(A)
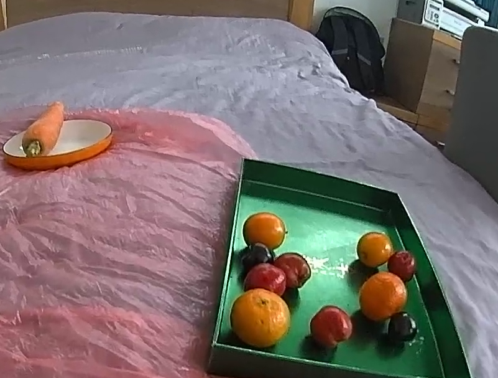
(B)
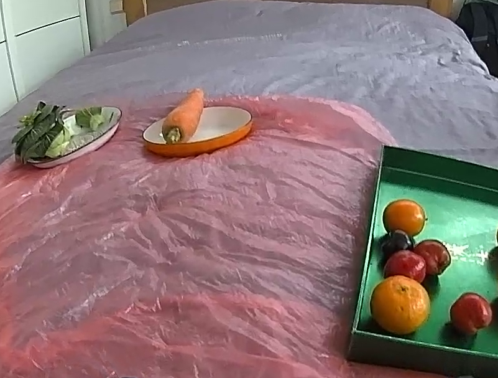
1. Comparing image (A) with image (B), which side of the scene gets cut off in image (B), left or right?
right
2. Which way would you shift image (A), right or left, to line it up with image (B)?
right
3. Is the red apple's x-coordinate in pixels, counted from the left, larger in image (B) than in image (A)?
yes
